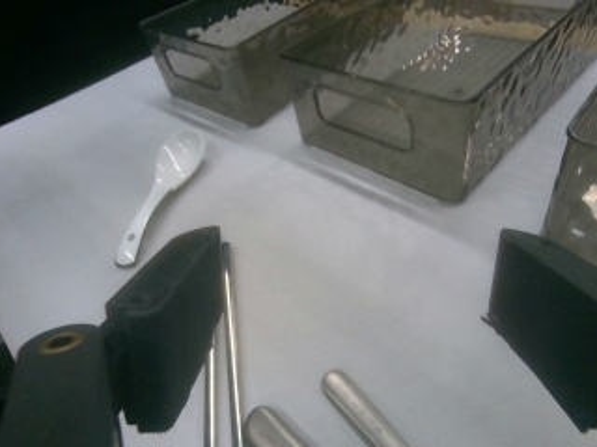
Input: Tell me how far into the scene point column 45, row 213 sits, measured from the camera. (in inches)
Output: It's 13.7 inches away.
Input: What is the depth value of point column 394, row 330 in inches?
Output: Around 8.2 inches.
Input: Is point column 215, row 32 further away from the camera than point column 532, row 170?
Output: Yep.
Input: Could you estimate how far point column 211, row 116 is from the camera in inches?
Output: Somewhere near 16.1 inches.
